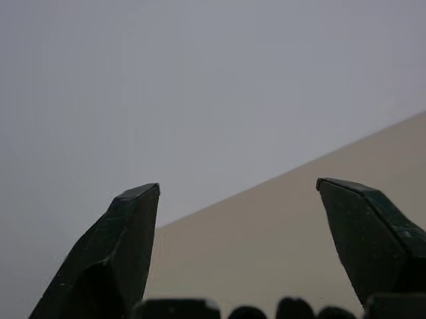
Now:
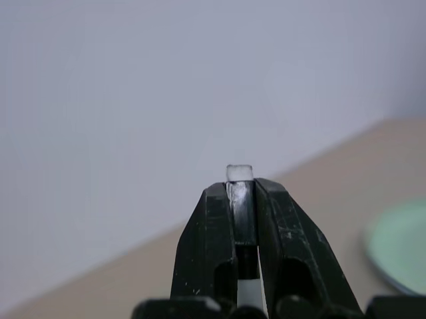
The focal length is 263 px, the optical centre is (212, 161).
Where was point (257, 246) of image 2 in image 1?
on the gripper
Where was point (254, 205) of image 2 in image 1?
on the gripper
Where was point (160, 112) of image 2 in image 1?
[224, 55]
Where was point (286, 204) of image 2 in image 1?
on the gripper
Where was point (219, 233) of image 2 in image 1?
on the gripper
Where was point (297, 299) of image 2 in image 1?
on the gripper
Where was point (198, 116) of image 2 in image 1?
[265, 59]
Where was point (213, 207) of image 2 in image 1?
on the gripper
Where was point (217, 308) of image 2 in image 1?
on the gripper
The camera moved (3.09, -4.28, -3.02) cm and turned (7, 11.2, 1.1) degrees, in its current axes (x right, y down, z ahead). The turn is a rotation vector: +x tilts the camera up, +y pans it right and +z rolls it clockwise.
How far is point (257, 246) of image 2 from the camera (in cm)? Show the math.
In image 1: it moves with the camera, so can't triangulate
Depth by eye ≈ 8.4 cm
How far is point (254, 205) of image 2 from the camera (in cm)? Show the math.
In image 1: it moves with the camera, so can't triangulate
Depth by eye ≈ 9.1 cm
